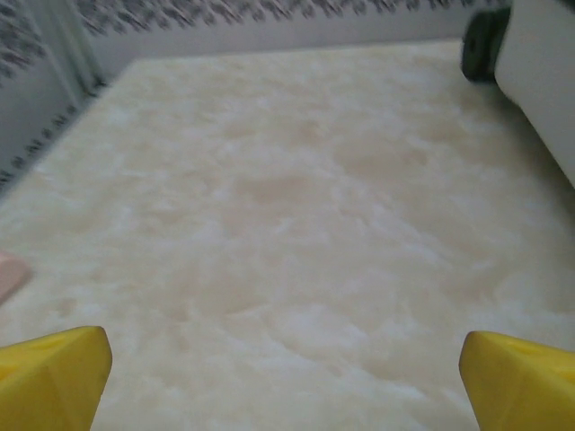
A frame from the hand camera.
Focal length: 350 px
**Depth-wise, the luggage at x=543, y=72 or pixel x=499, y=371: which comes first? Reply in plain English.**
That's pixel x=499, y=371.

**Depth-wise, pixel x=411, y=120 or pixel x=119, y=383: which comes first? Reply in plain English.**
That's pixel x=119, y=383.

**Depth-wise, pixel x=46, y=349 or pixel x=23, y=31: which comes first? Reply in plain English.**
That's pixel x=46, y=349.

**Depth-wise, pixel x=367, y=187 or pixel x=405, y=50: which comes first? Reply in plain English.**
That's pixel x=367, y=187.

